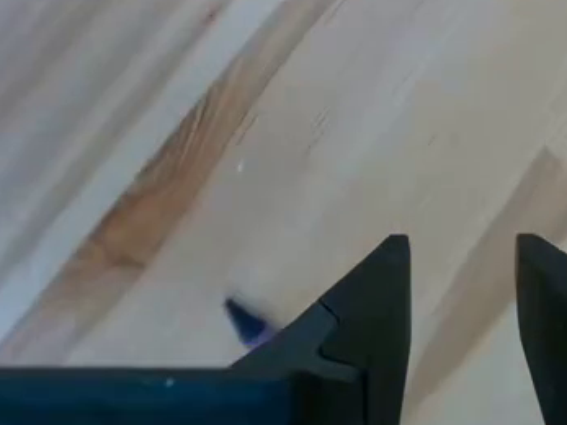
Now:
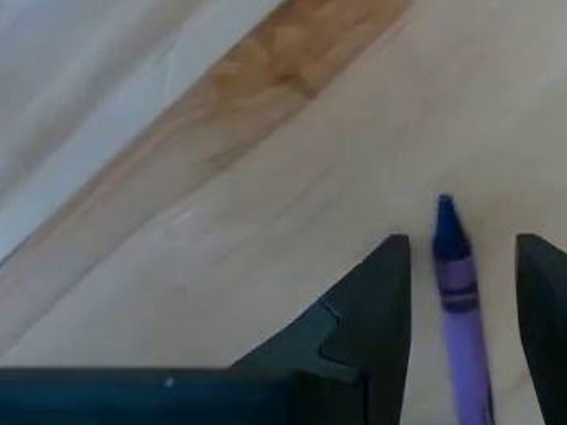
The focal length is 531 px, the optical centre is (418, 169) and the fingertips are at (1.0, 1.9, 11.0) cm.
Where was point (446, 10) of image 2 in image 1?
[225, 192]
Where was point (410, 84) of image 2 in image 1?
[212, 244]
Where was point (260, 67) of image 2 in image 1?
[99, 259]
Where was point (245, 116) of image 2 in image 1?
[92, 296]
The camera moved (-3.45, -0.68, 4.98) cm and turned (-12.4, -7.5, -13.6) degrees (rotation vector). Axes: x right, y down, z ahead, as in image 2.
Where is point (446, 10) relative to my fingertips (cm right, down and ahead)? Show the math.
In image 1: (225, 192)
Lens distortion: small
Without the rotation = (225, 192) rotated by (12.4, 7.5, 13.6) degrees = (310, 41)
Parallax in x = 310 - 446 = -136 px
Pixels from centre = 310 - 418 = -108 px
Depth = (focal length · move right - pixels from centre · move ahead) / parallax = (531 · (-3.45) - (-108) · 4.98) / (-136) = (-1831.95 - (-537.84)) / (-136) = -1294.11 / (-136) = 9.5 cm
Right of the camera = (x - centre x) · depth / focal length = (446 - 418) · 9.5 / 531 = 0.5 cm
Down from the camera = (y - centre y) · depth / focal length = (10 - 169) · 9.5 / 531 = -2.8 cm
Offset = (right, down, depth) - fingertips = (0.5, -2.8, 9.5) - (1.0, 1.9, 11.0) = (-0.5, -4.7, -1.5) cm
Between the fingers? no
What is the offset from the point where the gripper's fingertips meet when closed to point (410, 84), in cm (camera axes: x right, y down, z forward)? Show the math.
In image 1: (212, 244)
Lens distortion: small
Without the rotation = (212, 244) rotated by (12.4, 7.5, 13.6) degrees = (290, 88)
Parallax in x = 290 - 410 = -120 px
Pixels from centre = 290 - 418 = -128 px
Depth = (focal length · move right - pixels from centre · move ahead) / parallax = (531 · (-3.45) - (-128) · 4.98) / (-120) = (-1831.95 - (-637.44)) / (-120) = -1194.51 / (-120) = 10.0 cm
Right of the camera = (x - centre x) · depth / focal length = (410 - 418) · 10.0 / 531 = -0.2 cm
Down from the camera = (y - centre y) · depth / focal length = (84 - 169) · 10.0 / 531 = -1.6 cm
Offset = (right, down, depth) - fingertips = (-0.2, -1.6, 10.0) - (1.0, 1.9, 11.0) = (-1.2, -3.5, -1.0) cm
Between the fingers? no
